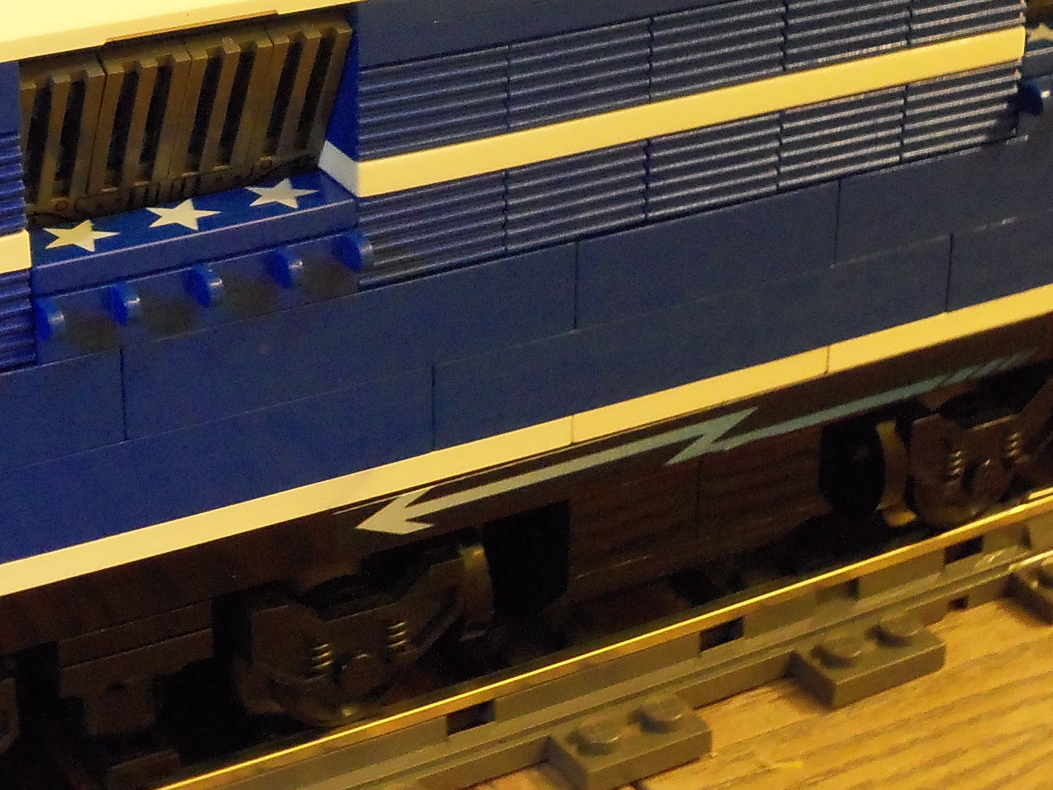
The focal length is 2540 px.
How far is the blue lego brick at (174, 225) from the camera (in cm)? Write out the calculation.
Endpoints: (33, 262), (352, 198)
Physical size: about 3.0 cm
Apparent size = sqrt((352 - 33)^2 + (262 - 198)^2) = 325 px
Distance = focal length * physical size / apparent size = 2540 * 3.0 / 325 = 23.4 cm
